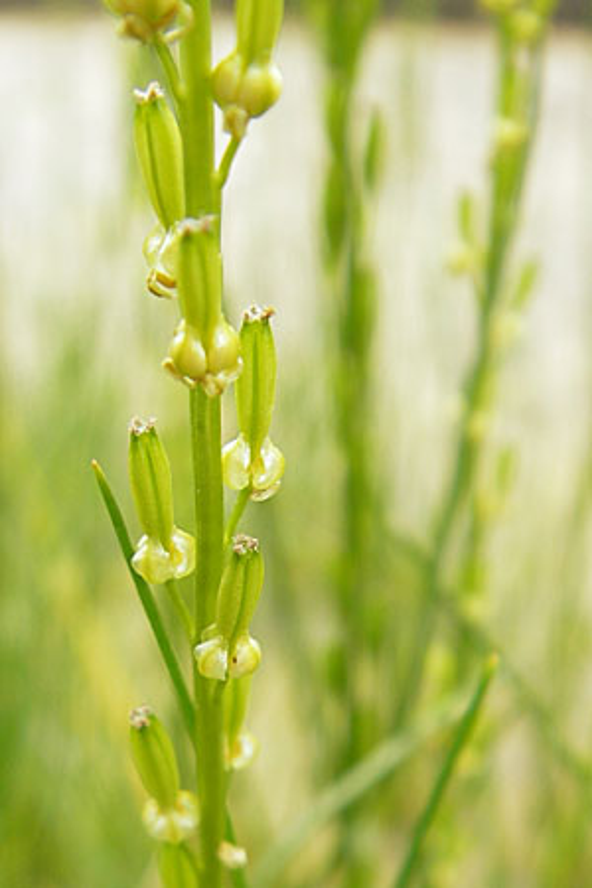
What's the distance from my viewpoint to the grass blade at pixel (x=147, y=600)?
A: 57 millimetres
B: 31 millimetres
A: 57 millimetres
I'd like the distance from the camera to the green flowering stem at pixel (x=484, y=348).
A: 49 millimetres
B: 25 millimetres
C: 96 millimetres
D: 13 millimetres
C: 96 millimetres
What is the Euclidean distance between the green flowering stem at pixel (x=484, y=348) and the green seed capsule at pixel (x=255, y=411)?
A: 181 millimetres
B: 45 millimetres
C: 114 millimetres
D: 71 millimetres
B: 45 millimetres
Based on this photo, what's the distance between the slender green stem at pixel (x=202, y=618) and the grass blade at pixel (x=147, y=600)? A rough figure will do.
3 millimetres
